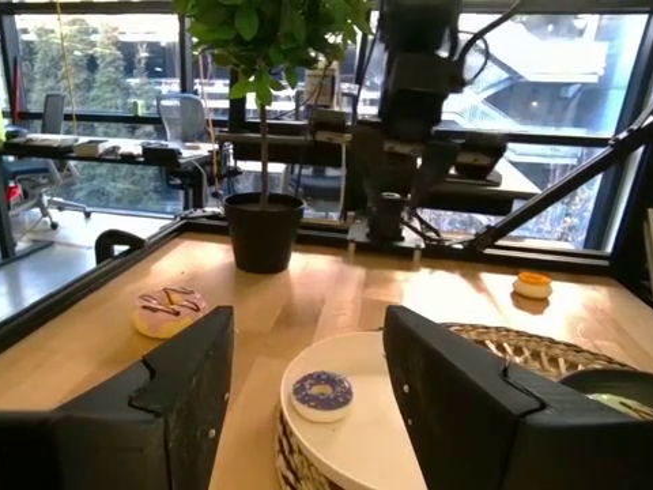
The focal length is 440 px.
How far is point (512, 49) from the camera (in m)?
2.731
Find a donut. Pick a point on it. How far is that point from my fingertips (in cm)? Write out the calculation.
Where the fingertips would meet: pixel (314, 327), depth ≈ 11.0 cm
Donut: pixel (321, 394), depth ≈ 32.4 cm
Ahead = object depth − fingertip depth = 32.4 − 11.0 = 21.4 cm
Right of the fingertips ≈ 2.5 cm
Down from the fingertips ≈ 8.7 cm
Total distance = √(ahead² + right² + down²) = √(21.4² + 2.5² + 8.7²) = 23.2 cm
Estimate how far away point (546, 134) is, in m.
2.808
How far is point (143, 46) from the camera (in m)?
3.121
